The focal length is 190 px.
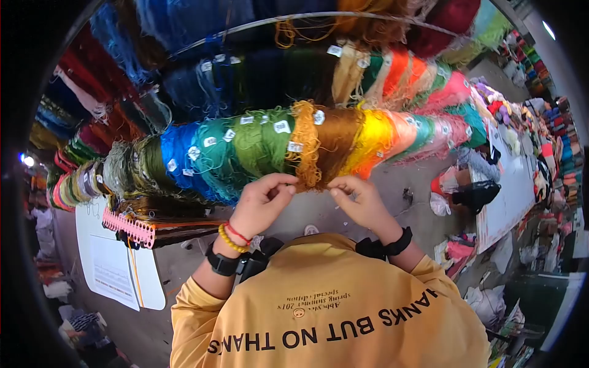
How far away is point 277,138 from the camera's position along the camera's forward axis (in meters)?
0.291

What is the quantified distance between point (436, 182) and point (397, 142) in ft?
4.520

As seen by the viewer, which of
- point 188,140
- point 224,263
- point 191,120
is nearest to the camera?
point 224,263

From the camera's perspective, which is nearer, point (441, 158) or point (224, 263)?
point (224, 263)

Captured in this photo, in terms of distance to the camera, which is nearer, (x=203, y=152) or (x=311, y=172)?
(x=203, y=152)

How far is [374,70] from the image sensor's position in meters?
0.332

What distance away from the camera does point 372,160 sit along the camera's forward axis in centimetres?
39.1

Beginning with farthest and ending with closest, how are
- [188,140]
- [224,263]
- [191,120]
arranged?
1. [191,120]
2. [188,140]
3. [224,263]

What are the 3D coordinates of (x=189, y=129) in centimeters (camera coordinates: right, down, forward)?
(-21.8, -10.8, 28.1)

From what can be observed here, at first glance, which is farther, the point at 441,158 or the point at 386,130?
the point at 441,158

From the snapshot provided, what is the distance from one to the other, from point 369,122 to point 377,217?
0.160 meters

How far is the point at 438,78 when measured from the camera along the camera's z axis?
0.346 metres

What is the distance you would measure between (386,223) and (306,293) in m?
0.177

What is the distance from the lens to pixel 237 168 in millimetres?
330

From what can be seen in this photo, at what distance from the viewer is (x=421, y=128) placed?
1.009ft

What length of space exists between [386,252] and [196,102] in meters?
0.498

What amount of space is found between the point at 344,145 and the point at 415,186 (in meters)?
1.402

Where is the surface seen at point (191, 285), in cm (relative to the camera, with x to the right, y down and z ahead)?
(-19.1, 15.6, 23.0)

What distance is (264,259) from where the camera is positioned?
0.280 metres

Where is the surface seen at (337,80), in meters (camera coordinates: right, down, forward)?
(0.060, -0.231, 0.356)

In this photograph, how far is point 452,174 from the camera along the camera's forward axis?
128.5cm

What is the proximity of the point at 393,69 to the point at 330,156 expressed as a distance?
0.819 feet

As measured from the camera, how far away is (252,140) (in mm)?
285
